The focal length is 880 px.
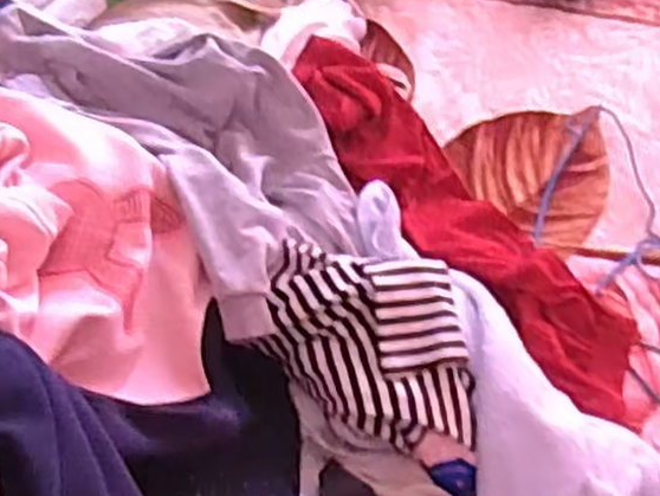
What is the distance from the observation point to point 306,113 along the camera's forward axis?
1104 mm

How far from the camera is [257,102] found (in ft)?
3.61

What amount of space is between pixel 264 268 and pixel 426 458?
24.3 centimetres

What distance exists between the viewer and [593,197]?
1.22 metres

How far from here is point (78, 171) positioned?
86.4 cm

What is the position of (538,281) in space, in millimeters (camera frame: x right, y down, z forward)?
(254, 40, 1077)

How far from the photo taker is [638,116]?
52.34 inches

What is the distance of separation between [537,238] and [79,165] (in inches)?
24.06

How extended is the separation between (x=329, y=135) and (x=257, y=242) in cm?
26.5

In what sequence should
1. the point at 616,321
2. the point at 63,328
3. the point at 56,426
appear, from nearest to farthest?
the point at 56,426
the point at 63,328
the point at 616,321

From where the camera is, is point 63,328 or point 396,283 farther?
point 396,283

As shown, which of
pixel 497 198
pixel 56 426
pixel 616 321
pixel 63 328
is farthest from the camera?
pixel 497 198

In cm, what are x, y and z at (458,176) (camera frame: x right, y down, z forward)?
(17.0, -9.5, 117.0)

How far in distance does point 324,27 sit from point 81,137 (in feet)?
1.49

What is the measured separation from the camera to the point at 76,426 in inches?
25.47

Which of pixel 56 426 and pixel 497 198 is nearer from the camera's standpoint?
pixel 56 426

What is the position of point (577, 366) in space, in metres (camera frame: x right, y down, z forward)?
(0.290, 0.138, 1.037)

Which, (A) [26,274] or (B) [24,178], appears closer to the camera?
(A) [26,274]

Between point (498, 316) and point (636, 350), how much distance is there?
24.3 centimetres

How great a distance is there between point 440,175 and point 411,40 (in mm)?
319

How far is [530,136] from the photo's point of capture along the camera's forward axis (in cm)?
128.3

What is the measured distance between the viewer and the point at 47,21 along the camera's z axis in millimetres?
1135

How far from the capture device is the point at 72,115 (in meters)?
0.94
